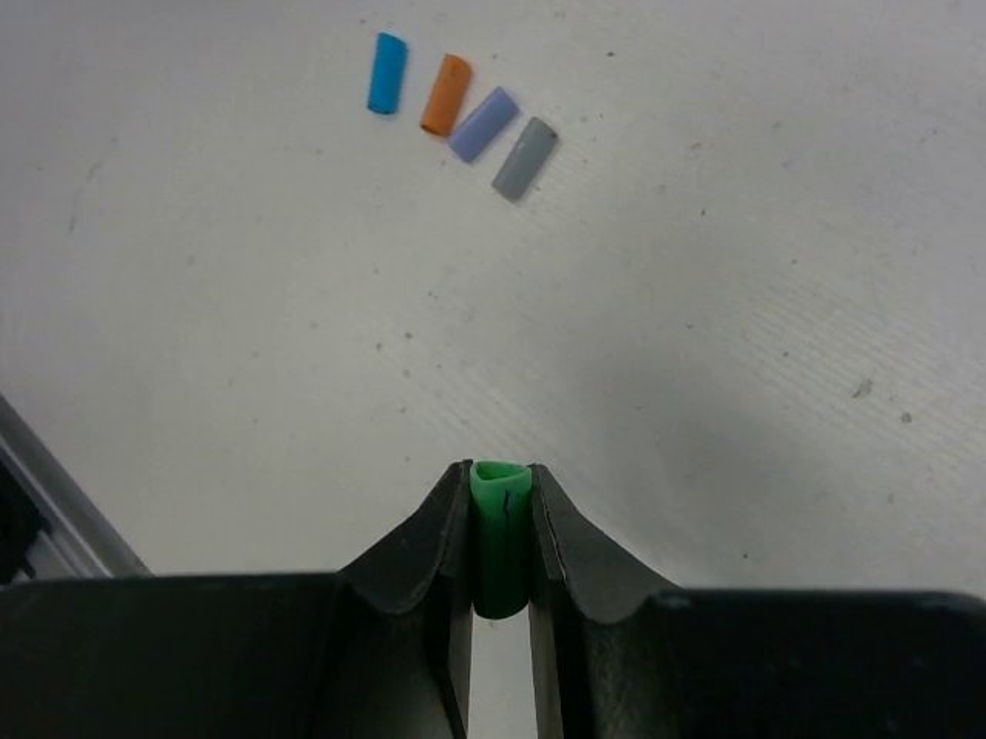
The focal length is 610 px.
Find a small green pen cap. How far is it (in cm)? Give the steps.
Location: (498, 531)
Edge pixels: (501, 462), (501, 618)
Size in the image = 618 − 462 = 156 px
Actual size ≈ 3.2 cm
Distance = focal length × actual size / size in the image = 610 × 3.2 / 156 = 12.5 cm
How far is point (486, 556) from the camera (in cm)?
12.1
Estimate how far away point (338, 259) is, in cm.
27.2
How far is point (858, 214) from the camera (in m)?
0.197
